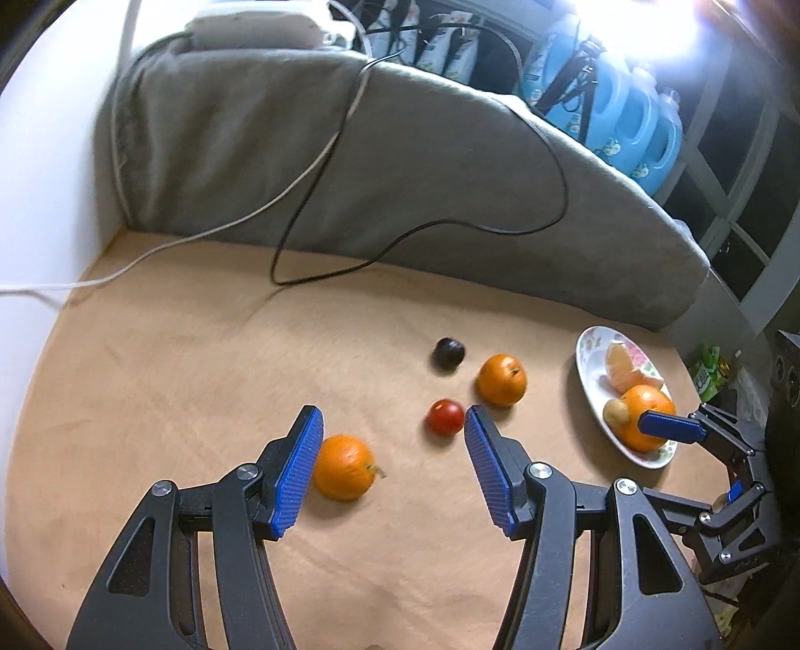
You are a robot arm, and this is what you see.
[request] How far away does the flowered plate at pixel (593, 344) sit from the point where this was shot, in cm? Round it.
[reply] About 29 centimeters.
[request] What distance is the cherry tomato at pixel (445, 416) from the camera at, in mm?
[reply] About 195 millimeters.
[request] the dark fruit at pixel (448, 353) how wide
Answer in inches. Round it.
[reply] About 1 inch.
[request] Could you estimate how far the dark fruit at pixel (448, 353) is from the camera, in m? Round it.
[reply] About 0.23 meters.
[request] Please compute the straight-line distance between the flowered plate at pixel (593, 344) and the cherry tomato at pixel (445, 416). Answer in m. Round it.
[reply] About 0.22 meters.
